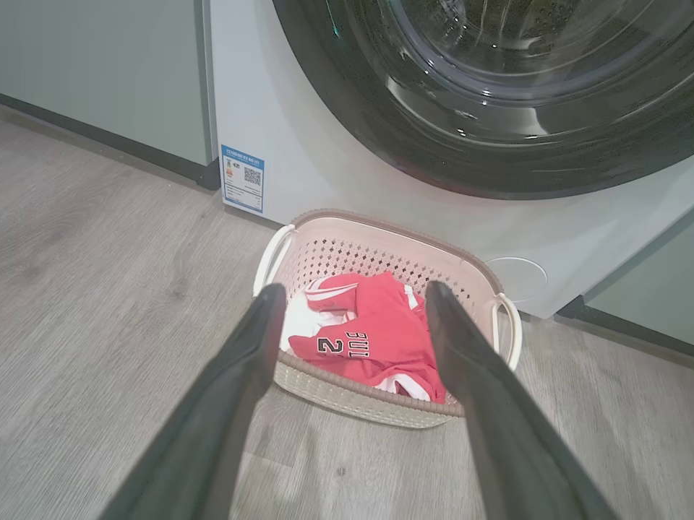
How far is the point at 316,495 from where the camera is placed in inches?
15.99

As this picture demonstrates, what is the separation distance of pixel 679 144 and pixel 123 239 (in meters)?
0.747

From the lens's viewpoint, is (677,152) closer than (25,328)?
Yes

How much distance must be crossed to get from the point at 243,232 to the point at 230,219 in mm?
40

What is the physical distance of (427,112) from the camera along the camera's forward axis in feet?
1.278

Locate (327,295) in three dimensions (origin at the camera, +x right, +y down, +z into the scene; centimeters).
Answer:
(-2.9, 5.4, 53.7)

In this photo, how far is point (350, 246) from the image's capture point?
0.537 meters

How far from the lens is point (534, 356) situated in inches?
23.91

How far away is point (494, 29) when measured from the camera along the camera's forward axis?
375 millimetres

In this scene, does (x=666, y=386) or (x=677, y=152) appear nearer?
(x=677, y=152)

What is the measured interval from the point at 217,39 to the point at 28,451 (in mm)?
519

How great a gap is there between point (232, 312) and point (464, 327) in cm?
50.8

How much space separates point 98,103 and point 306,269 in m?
0.423

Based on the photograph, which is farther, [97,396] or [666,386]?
[666,386]

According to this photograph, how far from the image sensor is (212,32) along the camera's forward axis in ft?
1.412

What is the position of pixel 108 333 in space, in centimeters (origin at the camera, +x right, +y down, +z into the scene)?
(-32.6, 10.1, 48.9)

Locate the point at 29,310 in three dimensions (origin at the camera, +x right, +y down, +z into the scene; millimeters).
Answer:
(-437, 69, 489)

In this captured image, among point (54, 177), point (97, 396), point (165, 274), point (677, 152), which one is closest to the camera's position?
point (677, 152)

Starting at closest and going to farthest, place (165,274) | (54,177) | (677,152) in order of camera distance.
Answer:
1. (677,152)
2. (165,274)
3. (54,177)

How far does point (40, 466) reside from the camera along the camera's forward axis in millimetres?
375

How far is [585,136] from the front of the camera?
1.149 ft

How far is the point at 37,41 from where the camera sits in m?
0.523

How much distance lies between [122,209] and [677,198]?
0.828 m
